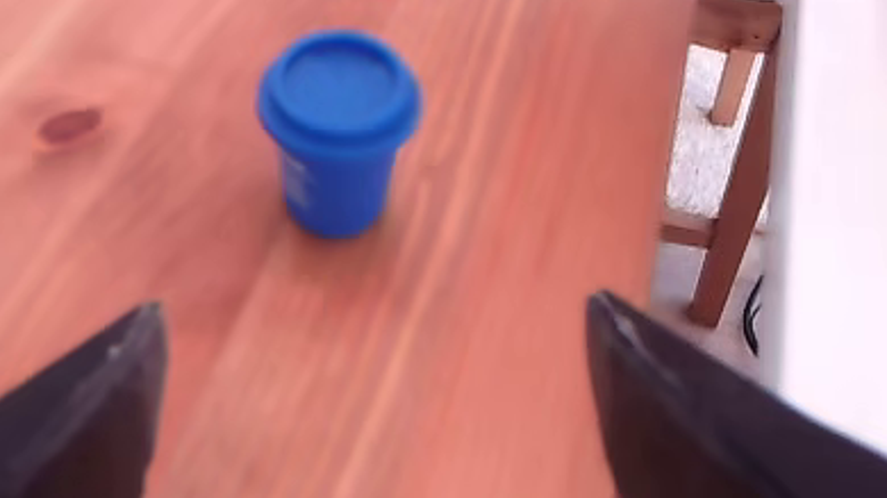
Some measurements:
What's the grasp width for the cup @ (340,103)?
3.2 cm

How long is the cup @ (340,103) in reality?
4.7 cm

